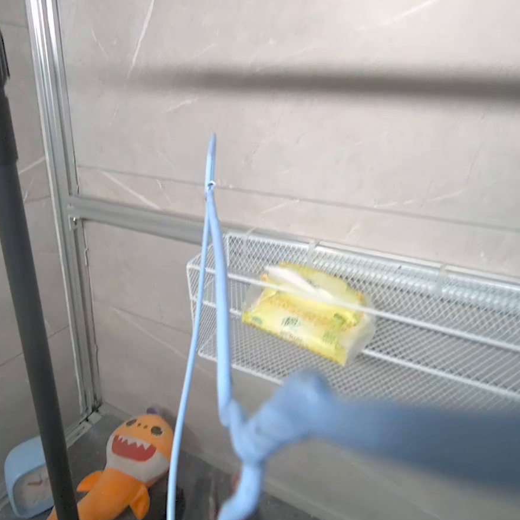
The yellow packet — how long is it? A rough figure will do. 0.13 meters
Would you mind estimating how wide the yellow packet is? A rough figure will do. 0.09 meters
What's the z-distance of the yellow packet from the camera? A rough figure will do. 0.42 meters
